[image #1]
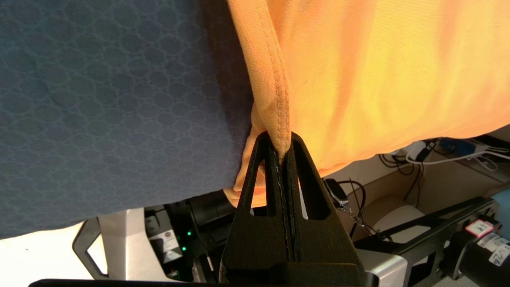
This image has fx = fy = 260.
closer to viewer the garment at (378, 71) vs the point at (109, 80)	The point at (109, 80).
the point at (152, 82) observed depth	97 mm.
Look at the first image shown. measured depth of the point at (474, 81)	189 mm.
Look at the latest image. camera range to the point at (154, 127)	110 mm.
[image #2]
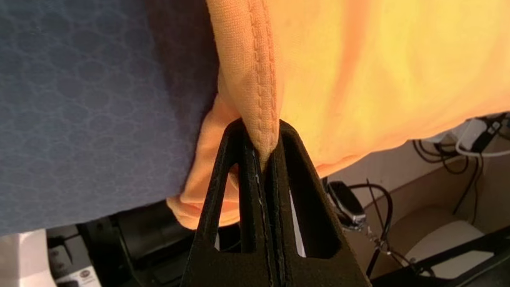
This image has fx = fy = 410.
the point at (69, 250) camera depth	538 mm.
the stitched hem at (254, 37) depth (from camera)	96 mm.
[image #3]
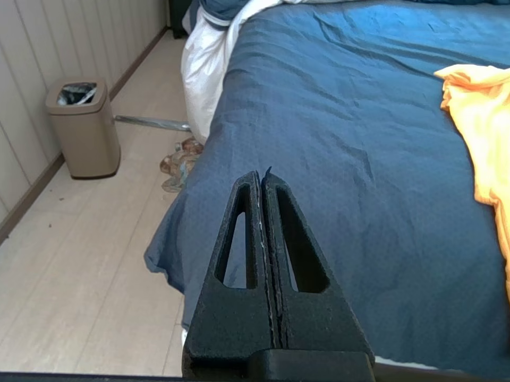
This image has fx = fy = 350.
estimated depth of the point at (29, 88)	997 mm.
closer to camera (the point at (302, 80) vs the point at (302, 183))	The point at (302, 183).
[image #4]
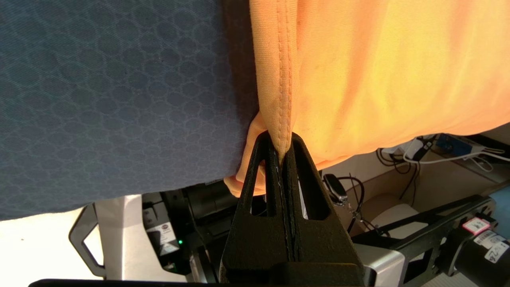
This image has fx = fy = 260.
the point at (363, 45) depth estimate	120 mm.
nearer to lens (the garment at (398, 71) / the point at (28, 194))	The point at (28, 194).
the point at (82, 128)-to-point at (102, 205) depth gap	376 mm.
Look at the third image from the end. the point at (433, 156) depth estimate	1182 mm.
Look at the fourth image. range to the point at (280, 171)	103 mm.
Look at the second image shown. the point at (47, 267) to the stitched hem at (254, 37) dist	509 mm.
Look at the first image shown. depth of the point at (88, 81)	87 mm.
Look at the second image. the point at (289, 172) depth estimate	109 mm.
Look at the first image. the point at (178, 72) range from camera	99 mm.
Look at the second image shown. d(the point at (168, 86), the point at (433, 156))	1188 mm.
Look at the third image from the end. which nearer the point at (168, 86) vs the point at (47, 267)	The point at (168, 86).
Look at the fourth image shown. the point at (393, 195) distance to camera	1236 mm.
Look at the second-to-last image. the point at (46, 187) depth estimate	1118 mm.
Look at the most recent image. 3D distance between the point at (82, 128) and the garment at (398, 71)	161 mm.
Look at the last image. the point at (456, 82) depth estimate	174 mm.
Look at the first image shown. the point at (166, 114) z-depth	108 mm.
